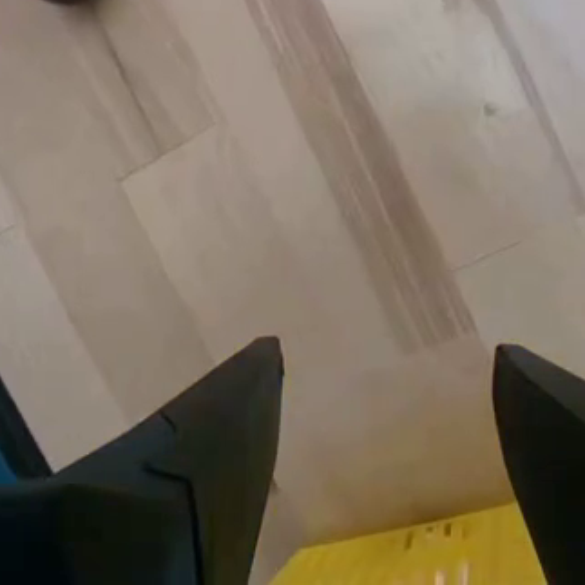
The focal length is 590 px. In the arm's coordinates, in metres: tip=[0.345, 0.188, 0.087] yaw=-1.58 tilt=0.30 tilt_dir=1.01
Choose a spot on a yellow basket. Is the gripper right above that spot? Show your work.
Yellow basket: pixel (469, 549)
Where the gripper would land: (442, 265)
Gap right in the picture ≈ 0.014 m
Gap up in the picture ≈ -0.085 m
Picture right, in the arm's axes = (cos(yaw), sin(yaw)) = (cos(-1.58), sin(-1.58)) = (-0.009, -1.000)
Picture up, in the arm's axes = (-sin(yaw), cos(yaw)) = (1.000, -0.009)
Move = gap right × picture right + gap up × picture up = 0.014 × (-0.009, -1.000) + (-0.085) × (1.000, -0.009) = (-0.085, -0.013) m
Target = tip + move = (0.345, 0.188) + (-0.085, -0.013) = (0.260, 0.175) m
Length of the move = √((-0.085)² + (-0.013)²) = 0.086 m
Lined up (within 0.02 m)? 0.086 ≥ 0.02, so no
